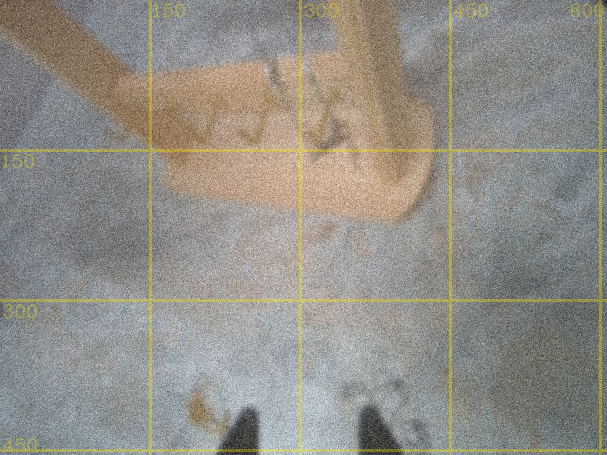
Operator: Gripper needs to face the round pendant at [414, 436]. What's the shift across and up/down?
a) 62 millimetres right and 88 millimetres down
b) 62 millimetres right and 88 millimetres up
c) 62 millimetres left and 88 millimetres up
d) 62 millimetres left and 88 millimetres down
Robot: a
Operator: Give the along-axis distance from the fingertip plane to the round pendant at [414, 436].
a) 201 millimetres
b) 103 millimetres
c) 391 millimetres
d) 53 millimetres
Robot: d
